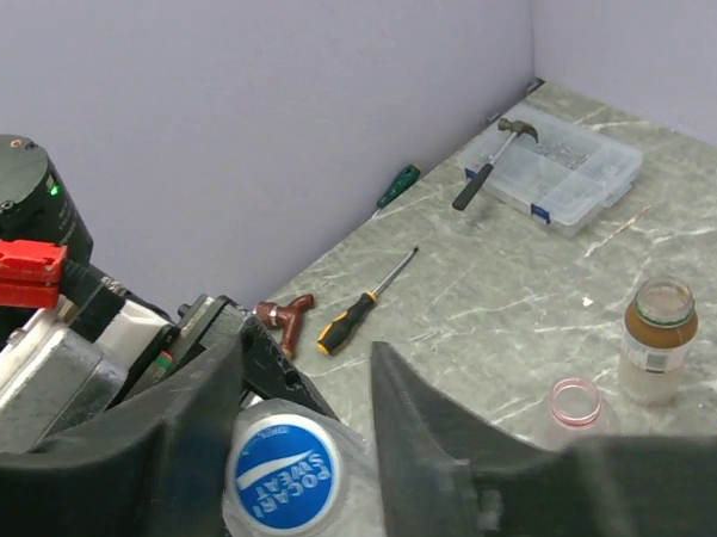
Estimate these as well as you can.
1. If I put my fingers on the right side of the blue-white cap seen at column 284, row 470, from the camera's view, are they between the blue-white cap seen at column 284, row 470 and the bottle seen at column 661, row 316?
Yes.
2. If the robot grabbed the blue-white cap seen at column 284, row 470 when it meant to grab the bottle seen at column 661, row 316, did it err to the right or left?
Left.
3. If the rule is 'grab the bottle seen at column 661, row 316 unless it is farther from the camera than the blue-white cap seen at column 284, row 470', should the bottle seen at column 661, row 316 be grabbed?
No.
4. If you rotated this photo by 180 degrees, would the blue-white cap seen at column 284, row 470 be the lower of the two, compared with the bottle seen at column 661, row 316?
No.
